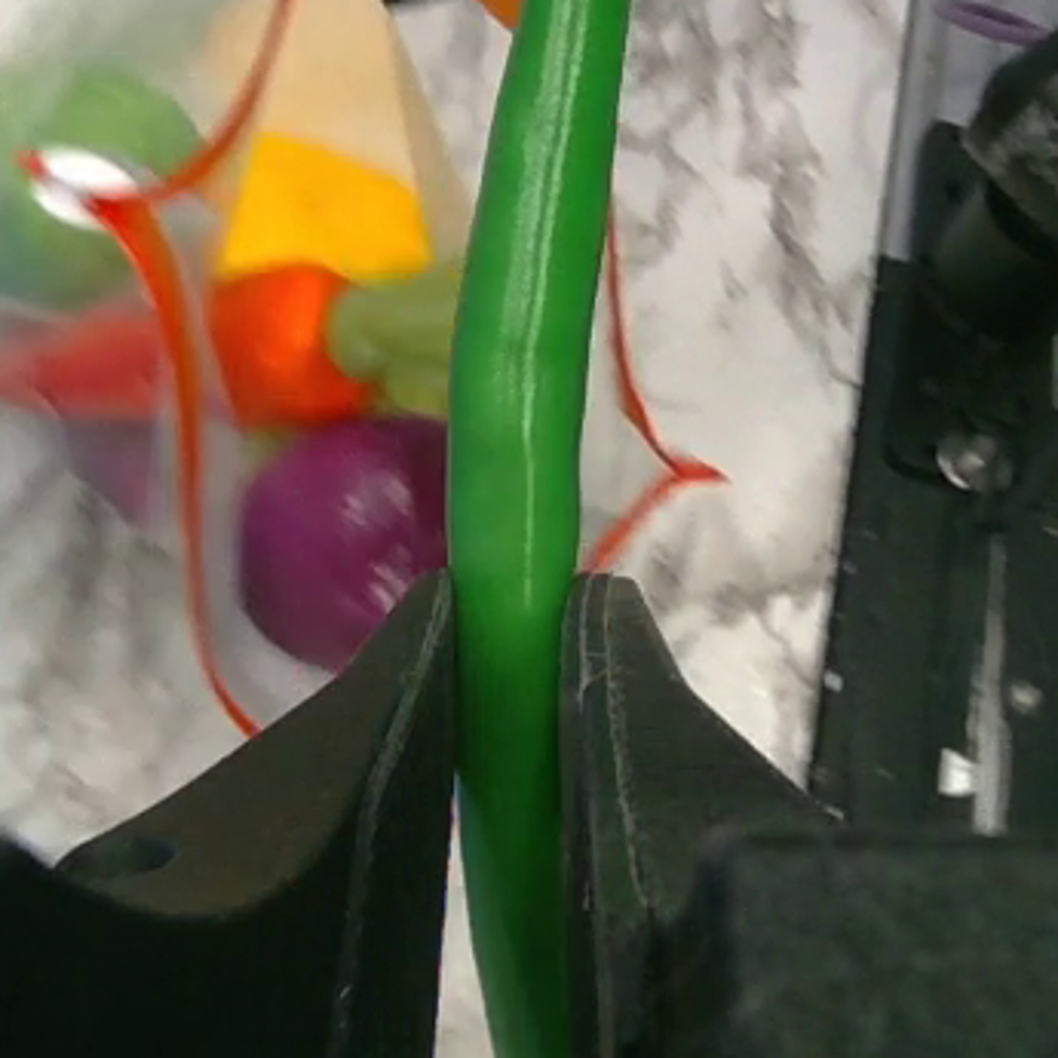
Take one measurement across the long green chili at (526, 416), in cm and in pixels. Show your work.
Actual span ≈ 1.3 cm
Endpoints: (453, 413), (582, 420)
Span in pixels = sqrt((582 - 453)^2 + (420 - 413)^2) = 129 px
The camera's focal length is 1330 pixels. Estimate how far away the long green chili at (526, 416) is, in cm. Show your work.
Depth = focal length * actual span / span in pixels = 1330 * 1.3 / 129 = 13.4 cm
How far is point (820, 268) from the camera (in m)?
0.581
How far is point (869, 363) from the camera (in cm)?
55.5
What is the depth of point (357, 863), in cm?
7.6
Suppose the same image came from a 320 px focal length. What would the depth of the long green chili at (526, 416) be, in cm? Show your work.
Depth = focal length * actual span / span in pixels = 320 * 1.3 / 129 = 3.2 cm
